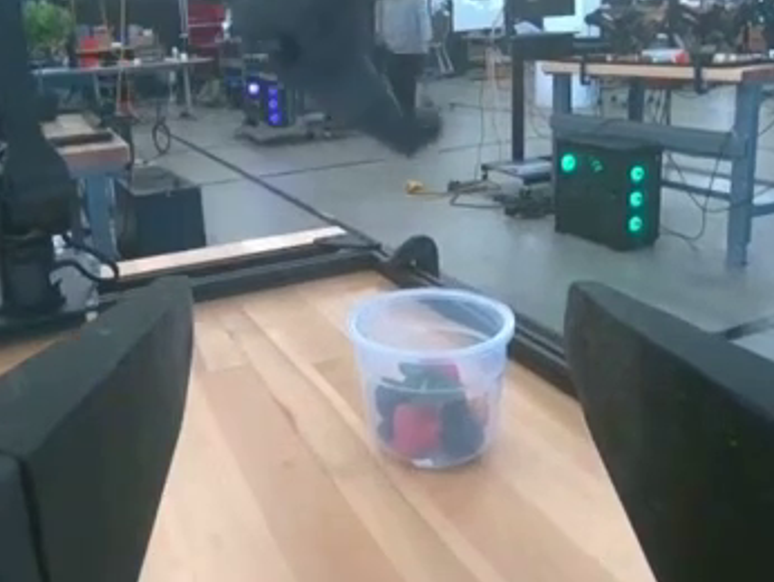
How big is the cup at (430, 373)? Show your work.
Real span: about 12.3 cm
Opposite edges: (430, 287), (430, 466)
Span in the image = 466 - 287 = 179 px
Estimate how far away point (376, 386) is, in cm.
44.5
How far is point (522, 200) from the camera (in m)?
3.721
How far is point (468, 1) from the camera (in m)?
4.789
